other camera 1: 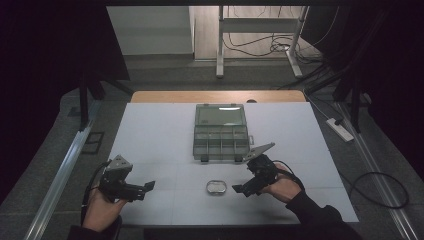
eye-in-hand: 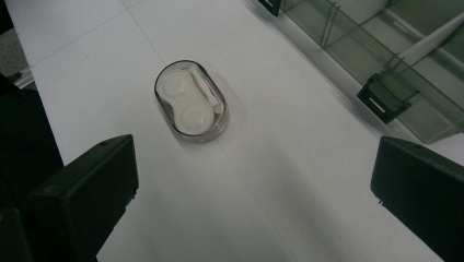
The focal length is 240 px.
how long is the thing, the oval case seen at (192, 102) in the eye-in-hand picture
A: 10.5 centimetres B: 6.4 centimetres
B

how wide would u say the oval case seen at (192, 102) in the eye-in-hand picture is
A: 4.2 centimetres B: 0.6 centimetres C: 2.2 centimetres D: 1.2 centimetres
A

